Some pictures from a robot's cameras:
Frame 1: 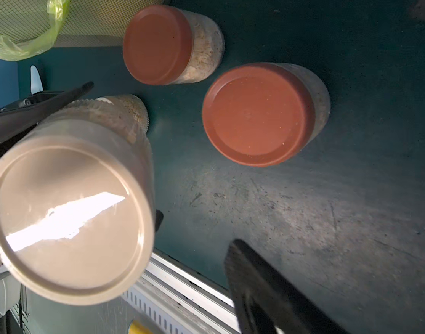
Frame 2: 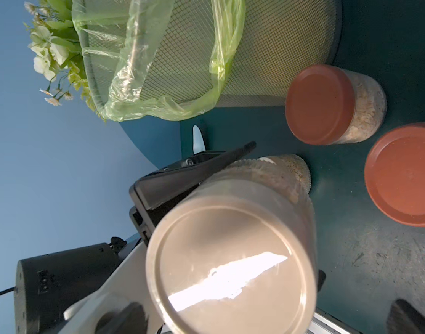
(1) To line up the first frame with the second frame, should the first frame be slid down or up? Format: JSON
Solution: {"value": "down"}
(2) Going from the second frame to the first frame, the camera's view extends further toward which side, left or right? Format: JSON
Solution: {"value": "right"}
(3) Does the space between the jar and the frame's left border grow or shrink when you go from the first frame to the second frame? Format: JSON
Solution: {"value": "grow"}
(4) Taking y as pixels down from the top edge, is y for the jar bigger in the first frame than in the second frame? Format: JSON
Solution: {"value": "no"}
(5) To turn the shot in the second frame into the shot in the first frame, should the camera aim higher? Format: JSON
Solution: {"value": "no"}
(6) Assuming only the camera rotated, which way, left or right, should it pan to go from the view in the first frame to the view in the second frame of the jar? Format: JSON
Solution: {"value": "left"}
